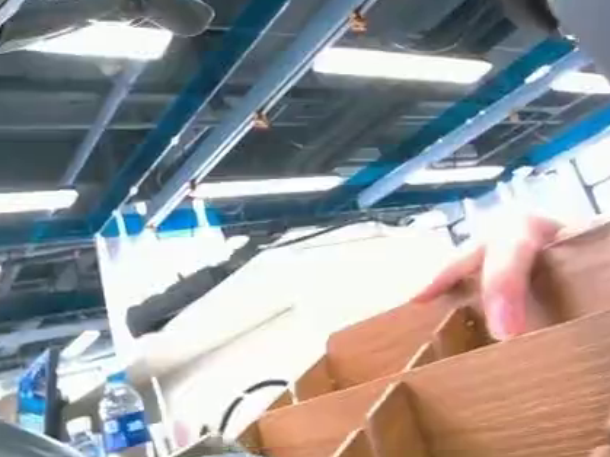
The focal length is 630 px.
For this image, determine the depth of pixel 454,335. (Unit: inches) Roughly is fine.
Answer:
10in.
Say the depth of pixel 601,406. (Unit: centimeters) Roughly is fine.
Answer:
19cm.
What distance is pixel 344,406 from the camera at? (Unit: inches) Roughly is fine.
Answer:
10in.
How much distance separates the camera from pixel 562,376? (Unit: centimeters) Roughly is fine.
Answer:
19cm.
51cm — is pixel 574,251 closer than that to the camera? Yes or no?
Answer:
Yes.
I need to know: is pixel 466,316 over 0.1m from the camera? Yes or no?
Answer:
Yes.
